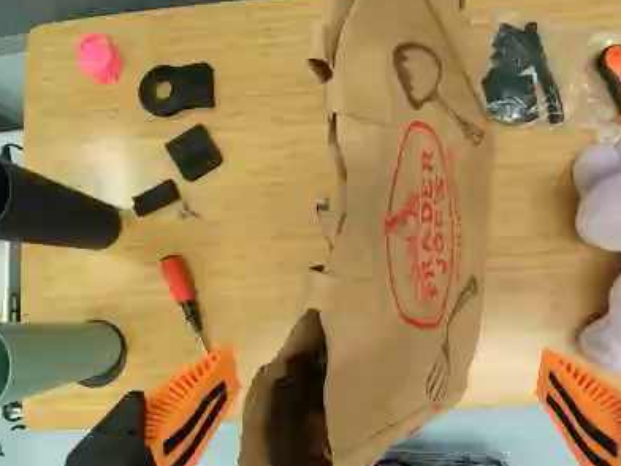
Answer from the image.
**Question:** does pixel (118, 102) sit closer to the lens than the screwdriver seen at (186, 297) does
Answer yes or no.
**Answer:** No

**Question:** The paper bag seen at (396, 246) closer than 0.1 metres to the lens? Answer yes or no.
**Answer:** No

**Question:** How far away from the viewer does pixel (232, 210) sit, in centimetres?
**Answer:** Roughly 57.3 centimetres

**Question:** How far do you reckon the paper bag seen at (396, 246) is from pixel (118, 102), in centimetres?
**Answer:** Roughly 53.3 centimetres

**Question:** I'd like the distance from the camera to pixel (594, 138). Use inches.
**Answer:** Roughly 18.6 inches

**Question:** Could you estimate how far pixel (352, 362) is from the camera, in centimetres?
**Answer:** Roughly 21.6 centimetres

